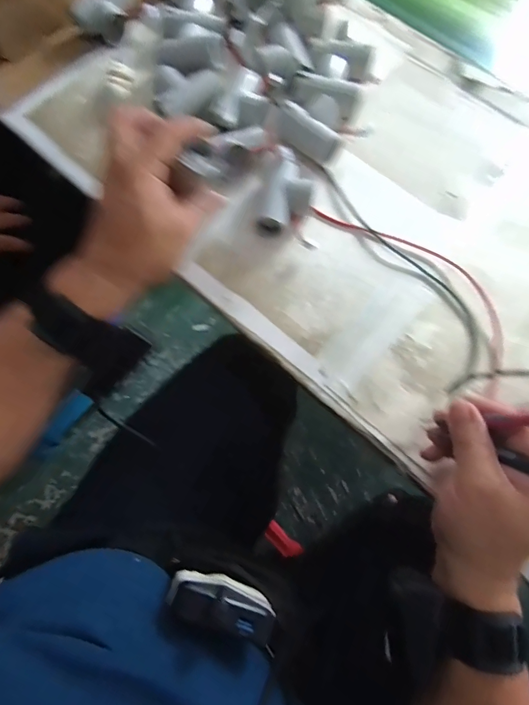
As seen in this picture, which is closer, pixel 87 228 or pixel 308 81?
pixel 87 228

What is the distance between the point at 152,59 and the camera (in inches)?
18.43

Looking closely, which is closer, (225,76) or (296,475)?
(225,76)

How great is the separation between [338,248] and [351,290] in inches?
1.94

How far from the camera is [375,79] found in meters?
0.462

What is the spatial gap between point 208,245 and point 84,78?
30.6 centimetres

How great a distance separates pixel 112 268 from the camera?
0.962 feet

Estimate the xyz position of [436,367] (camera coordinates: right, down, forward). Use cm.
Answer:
(16.5, 1.5, 37.4)

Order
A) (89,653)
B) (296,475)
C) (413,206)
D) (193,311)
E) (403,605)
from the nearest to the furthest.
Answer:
(89,653), (403,605), (413,206), (296,475), (193,311)

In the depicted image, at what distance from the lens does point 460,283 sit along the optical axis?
39.9 cm

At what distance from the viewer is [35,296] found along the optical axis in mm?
300

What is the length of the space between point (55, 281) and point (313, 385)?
0.767 ft

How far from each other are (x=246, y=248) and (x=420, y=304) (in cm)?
18.5

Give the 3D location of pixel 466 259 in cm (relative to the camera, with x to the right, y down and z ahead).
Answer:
(21.2, -9.7, 41.2)

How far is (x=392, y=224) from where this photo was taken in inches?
16.74

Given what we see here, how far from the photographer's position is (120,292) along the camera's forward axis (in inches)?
11.61

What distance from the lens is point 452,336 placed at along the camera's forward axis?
382 mm

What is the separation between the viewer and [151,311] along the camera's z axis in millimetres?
1218

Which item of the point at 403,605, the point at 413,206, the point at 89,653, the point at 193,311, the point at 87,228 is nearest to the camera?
the point at 89,653

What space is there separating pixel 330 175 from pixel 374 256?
10.7 centimetres

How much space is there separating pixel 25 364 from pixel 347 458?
0.879 meters

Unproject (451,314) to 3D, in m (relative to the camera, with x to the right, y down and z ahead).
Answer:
(0.185, -0.037, 0.388)

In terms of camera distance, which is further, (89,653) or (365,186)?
(365,186)
